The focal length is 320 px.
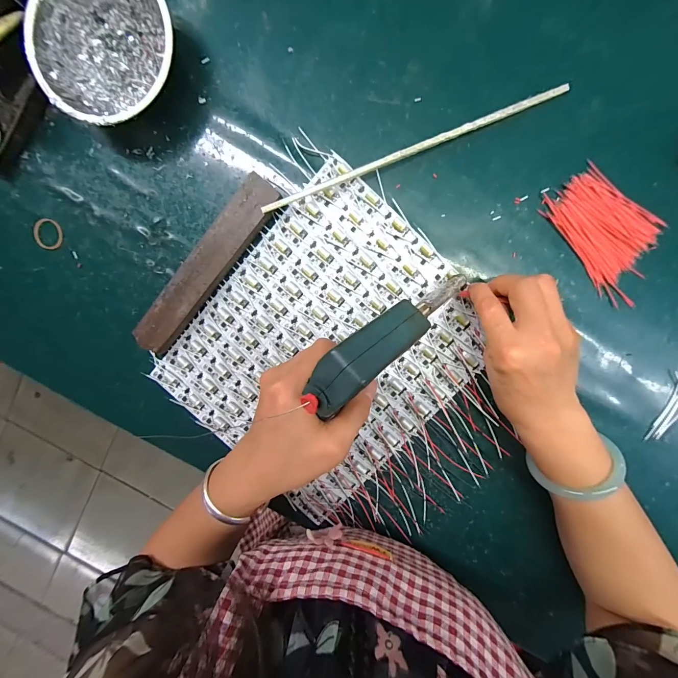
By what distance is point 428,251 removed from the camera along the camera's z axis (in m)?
0.29

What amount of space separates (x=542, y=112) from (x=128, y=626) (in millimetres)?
530

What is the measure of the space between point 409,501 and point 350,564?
4.63 inches

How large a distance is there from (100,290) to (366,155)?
1.004 feet

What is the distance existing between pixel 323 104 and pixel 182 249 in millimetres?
193

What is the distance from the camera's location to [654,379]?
30.1 cm

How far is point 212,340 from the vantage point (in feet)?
1.08

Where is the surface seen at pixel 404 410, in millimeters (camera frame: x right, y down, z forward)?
(66, 73, 323)

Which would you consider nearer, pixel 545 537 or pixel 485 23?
pixel 485 23

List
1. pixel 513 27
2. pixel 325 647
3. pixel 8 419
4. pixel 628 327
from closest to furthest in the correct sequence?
pixel 325 647 → pixel 513 27 → pixel 628 327 → pixel 8 419

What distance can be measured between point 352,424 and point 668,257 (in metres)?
0.32

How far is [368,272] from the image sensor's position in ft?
1.01

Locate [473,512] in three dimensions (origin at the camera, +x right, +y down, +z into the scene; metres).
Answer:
(0.142, 0.183, 0.334)

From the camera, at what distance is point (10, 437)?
1.17 metres

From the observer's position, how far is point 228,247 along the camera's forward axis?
30.1cm

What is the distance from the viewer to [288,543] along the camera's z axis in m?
0.27

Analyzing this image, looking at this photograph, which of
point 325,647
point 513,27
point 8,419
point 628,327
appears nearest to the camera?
point 325,647

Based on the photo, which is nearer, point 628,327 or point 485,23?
point 485,23

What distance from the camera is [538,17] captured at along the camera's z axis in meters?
0.26

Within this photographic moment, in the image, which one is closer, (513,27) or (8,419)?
(513,27)

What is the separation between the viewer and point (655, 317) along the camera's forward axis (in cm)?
29.6

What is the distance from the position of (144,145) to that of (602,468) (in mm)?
501

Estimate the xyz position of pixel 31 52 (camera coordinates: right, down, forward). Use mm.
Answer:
(-258, -241, 266)
